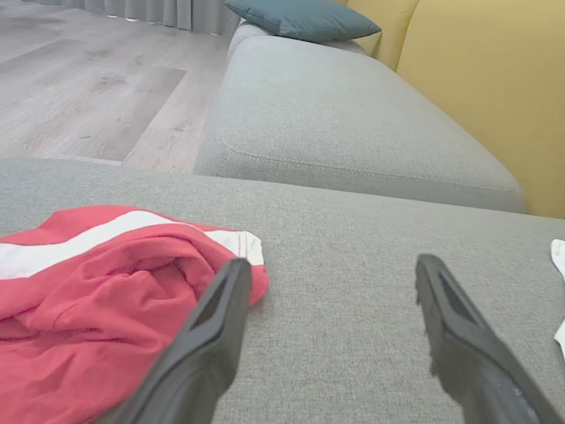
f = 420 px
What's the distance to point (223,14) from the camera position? Roughly 351.9 centimeters from the viewpoint.
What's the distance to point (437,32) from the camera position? Roughly 126.9 centimeters from the viewpoint.
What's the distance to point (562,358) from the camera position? Roughly 26.0 centimeters from the viewpoint.
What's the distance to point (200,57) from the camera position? Roughly 270.2 centimeters from the viewpoint.
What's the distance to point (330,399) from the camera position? Roughly 21.9 centimeters from the viewpoint.
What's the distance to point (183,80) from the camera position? Roughly 216.6 centimeters from the viewpoint.
